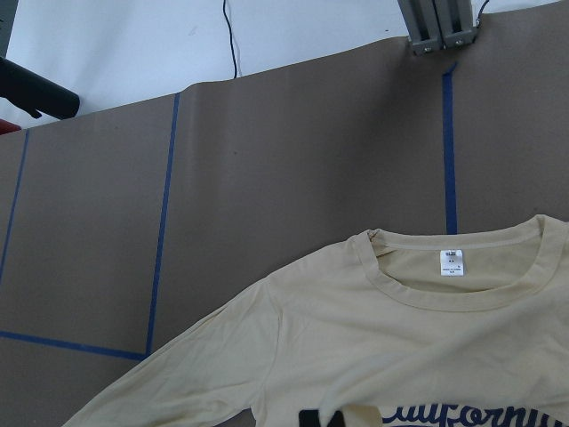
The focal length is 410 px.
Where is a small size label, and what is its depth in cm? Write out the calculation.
Pixel: (451, 257)
Edge pixels: (452, 249), (452, 275)
Size in the image = 275 - 249 = 26 px
Real size: about 2.6 cm
Distance from the camera = focal length * real size / size in the image = 410 * 2.6 / 26 = 41.0 cm
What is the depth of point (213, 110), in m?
0.60
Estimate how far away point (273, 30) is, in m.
0.71
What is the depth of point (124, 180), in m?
0.66
